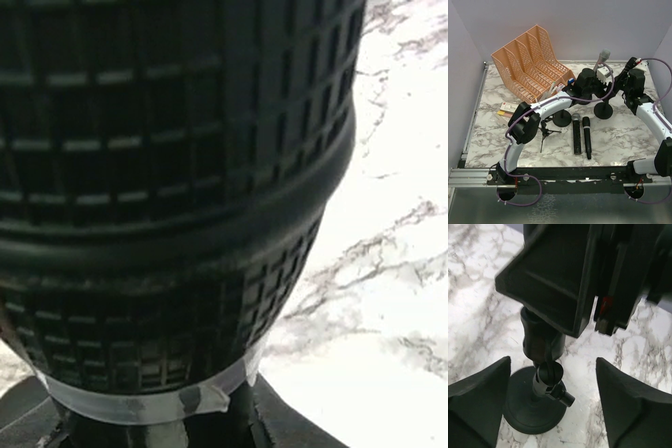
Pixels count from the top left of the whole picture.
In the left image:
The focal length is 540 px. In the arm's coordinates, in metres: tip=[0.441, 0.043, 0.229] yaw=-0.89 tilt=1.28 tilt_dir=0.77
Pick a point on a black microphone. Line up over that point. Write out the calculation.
Black microphone: at (113, 177)
Where the gripper would land: (176, 373)
Error right in the image ~ 0.029 m (as if seen from straight overhead; perspective puts the point's pixel left of the landing spot)
Error up in the image ~ -0.010 m (as if seen from straight overhead; perspective puts the point's pixel above the landing spot)
Image right, in the arm's axes = (cos(yaw), sin(yaw)) = (cos(-0.89), sin(-0.89)) = (0.629, -0.777)
Image up, in the arm's axes = (-sin(yaw), cos(yaw)) = (0.777, 0.629)
Move = error right * image right + error up * image up = 0.029 * (0.629, -0.777) + (-0.010) * (0.777, 0.629) = (0.010, -0.029) m
New position = tip + move = (0.441, 0.043) + (0.010, -0.029) = (0.451, 0.014) m
Length of the move = sqrt(0.010**2 + (-0.029)**2) = 0.031 m
Lined up before moving (within 0.02 m)? 0.031 >= 0.02, so no
